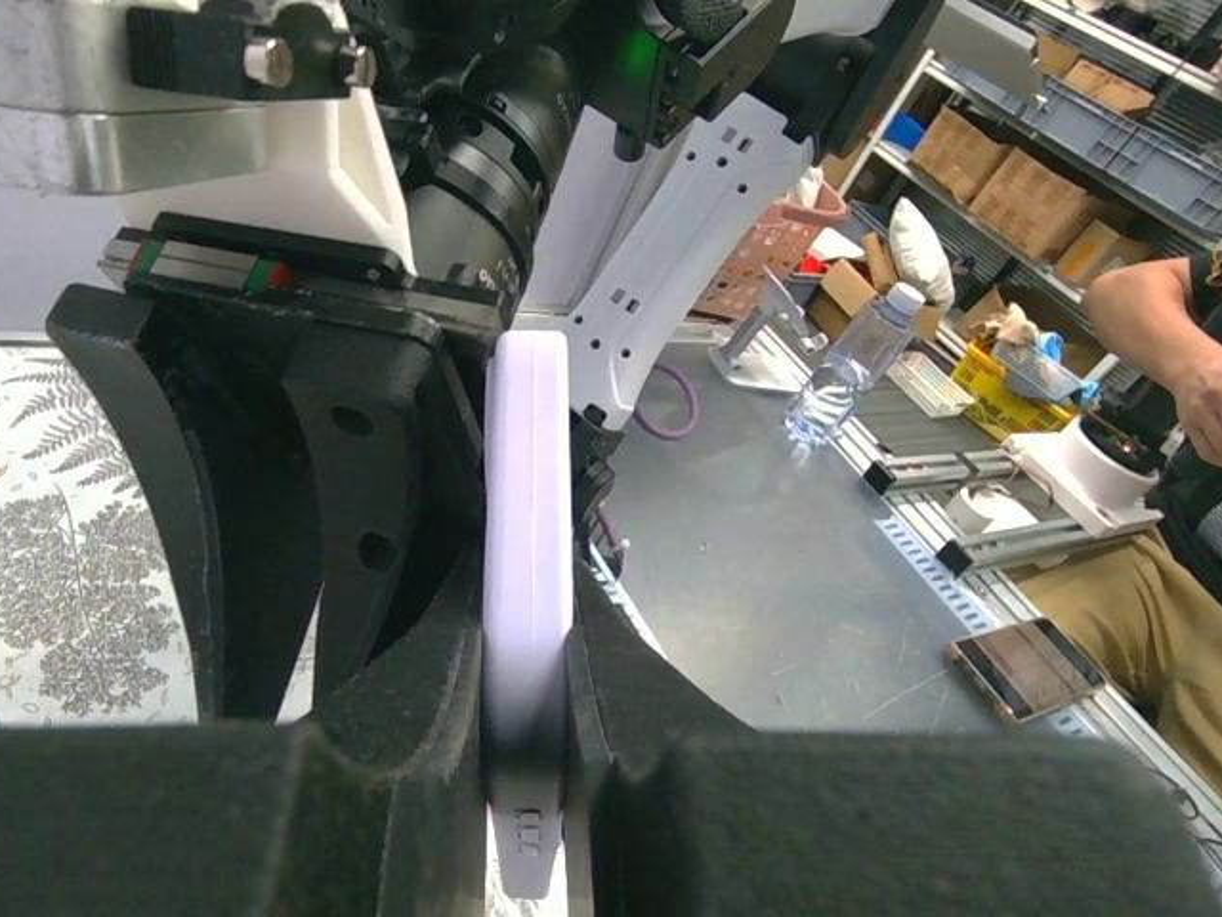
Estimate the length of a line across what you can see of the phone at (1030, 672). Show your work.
Real size ≈ 8.0 cm
Edge pixels: (1010, 627), (1047, 711)
Apparent size = √((1047 - 1010)² + (711 - 627)²) = 92 px
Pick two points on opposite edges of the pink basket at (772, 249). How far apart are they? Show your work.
Real size ≈ 21.3 cm
Edge pixels: (709, 314), (831, 188)
Apparent size = √((831 - 709)² + (314 - 188)²) = 175 px
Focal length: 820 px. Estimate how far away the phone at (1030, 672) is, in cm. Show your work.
Depth = focal length · real size / apparent size = 820 · 8.0 / 92 = 71.3 cm
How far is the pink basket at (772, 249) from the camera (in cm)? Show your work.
Depth = focal length · real size / apparent size = 820 · 21.3 / 175 = 99.8 cm
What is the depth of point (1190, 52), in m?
3.082
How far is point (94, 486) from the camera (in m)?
0.508
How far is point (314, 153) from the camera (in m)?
0.126
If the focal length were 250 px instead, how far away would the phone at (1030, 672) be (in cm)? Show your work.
Depth = focal length · real size / apparent size = 250 · 8.0 / 92 = 21.7 cm
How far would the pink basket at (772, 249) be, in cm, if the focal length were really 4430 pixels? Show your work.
Depth = focal length · real size / apparent size = 4430 · 21.3 / 175 = 539.2 cm
